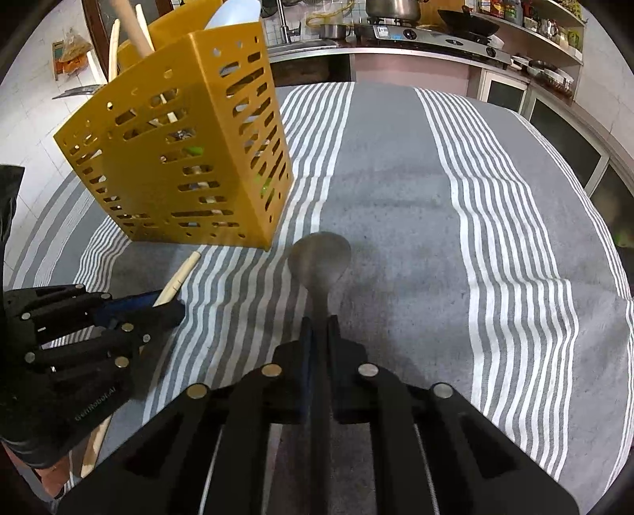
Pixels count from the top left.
the dull grey metal spoon at (320, 258) range from camera: 13.7 cm.
point (185, 218) range from camera: 13.5 cm.
point (302, 305) range from camera: 12.6 cm.
point (372, 195) range from camera: 16.0 cm.
point (496, 278) range from camera: 11.5 cm.
